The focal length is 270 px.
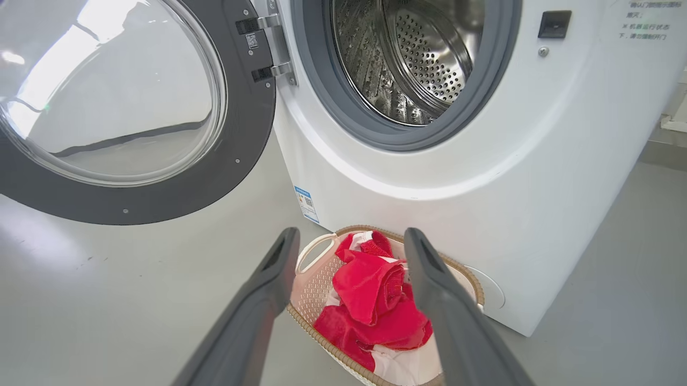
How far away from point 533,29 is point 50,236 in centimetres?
164.4

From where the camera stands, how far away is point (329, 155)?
56.0 centimetres

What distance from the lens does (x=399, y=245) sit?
1.735ft

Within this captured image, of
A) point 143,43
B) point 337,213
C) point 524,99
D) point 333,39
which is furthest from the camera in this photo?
point 337,213

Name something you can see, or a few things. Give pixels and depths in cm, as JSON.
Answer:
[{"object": "clothes", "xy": [370, 289], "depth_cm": 42.2}]

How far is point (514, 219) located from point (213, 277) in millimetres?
722

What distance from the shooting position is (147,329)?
2.075 feet

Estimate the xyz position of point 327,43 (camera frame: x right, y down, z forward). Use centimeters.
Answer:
(-3.1, -32.5, 49.6)

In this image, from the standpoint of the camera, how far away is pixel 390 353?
1.503 feet

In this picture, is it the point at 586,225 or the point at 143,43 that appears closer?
the point at 586,225

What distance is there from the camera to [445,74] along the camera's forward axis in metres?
0.668

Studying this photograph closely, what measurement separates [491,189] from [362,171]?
0.816ft

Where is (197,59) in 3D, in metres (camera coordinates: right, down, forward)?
(-0.243, -0.259, 0.431)

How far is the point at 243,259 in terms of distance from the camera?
77.2 cm

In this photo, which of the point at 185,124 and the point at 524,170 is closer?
the point at 524,170

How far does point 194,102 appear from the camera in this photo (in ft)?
1.504

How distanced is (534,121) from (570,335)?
44.1cm

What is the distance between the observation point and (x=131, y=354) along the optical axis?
23.05 inches
